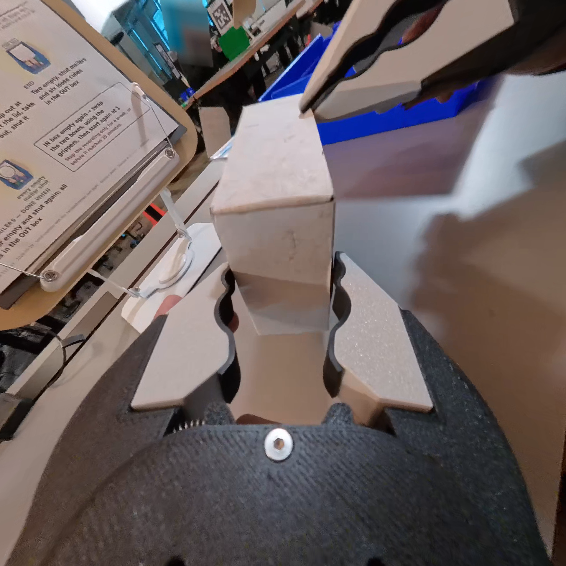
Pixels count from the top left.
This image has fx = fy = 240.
Question: Which is farther away in this picture, the spot at pixel 383,349 or the bench at 459,275?
Answer: the bench at 459,275

Question: From the viewpoint of this shot, is the spot at pixel 224,221 under 45 mm away? (yes/no)
Answer: no

Question: Estimate how far the spot at pixel 383,349 lies from the bench at 459,275 in the physical scene. (Unit: millimetres) No need to be exact.
Answer: ~147 mm

Question: How much depth separates the spot at pixel 519,192 from the spot at pixel 1,291? (Unit: millimetres) No need to be exact.
Answer: ~30 mm

